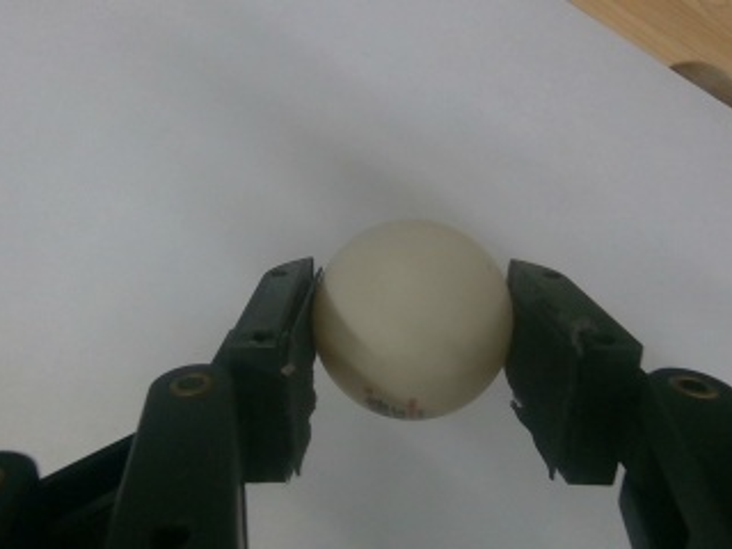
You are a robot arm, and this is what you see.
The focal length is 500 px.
Please tell me the depth of the spot at (721, 120) as seen from the camera. Tell me briefly.
I'd say 0.246 m.
The spot at (67, 316) is it farther from camera than the spot at (92, 472)?
yes
Compute the depth of the spot at (92, 188) in camera coordinates. Tell me briefly.
The camera is 0.209 m from the spot at (92, 188).
